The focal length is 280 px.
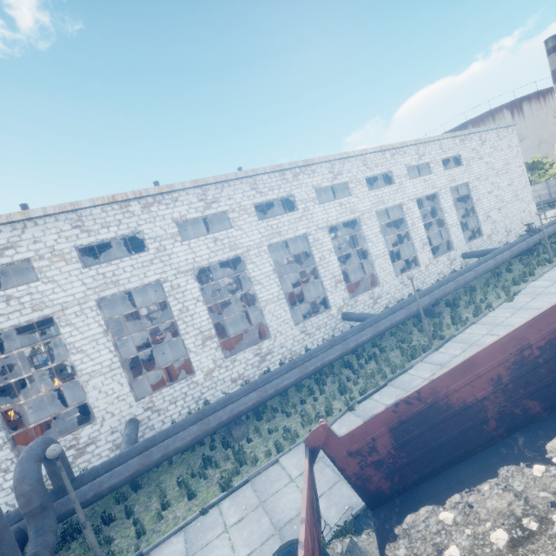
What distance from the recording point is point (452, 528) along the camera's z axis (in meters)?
3.74

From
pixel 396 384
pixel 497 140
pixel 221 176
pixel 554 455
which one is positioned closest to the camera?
pixel 554 455

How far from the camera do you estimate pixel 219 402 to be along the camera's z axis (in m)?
11.3

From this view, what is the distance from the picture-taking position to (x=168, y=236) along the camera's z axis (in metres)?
14.1

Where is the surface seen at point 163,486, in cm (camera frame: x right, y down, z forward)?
(-386, 706, 939)

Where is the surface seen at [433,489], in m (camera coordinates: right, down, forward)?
(2.44, 3.33, 4.38)

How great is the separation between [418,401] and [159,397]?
12586mm

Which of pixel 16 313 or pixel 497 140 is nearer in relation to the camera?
pixel 16 313

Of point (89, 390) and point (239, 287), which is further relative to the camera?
point (239, 287)

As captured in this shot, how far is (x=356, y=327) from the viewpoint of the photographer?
14.5m

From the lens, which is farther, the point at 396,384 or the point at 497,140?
the point at 497,140

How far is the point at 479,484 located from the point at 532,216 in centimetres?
3585

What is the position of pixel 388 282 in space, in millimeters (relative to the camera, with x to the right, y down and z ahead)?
(8012, 346, 20109)

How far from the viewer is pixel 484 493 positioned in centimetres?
382

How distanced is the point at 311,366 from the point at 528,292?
12.5 metres

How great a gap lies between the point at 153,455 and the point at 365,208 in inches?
721

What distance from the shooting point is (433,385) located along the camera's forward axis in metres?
4.35

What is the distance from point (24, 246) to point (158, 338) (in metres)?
16.4

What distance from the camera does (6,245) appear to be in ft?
37.7

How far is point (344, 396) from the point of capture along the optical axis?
10312 millimetres

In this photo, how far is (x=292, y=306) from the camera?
3114 centimetres

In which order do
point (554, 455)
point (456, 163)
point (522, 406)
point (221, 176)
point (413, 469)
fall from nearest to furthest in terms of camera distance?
point (554, 455), point (522, 406), point (413, 469), point (221, 176), point (456, 163)

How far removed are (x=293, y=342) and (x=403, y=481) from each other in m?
12.0
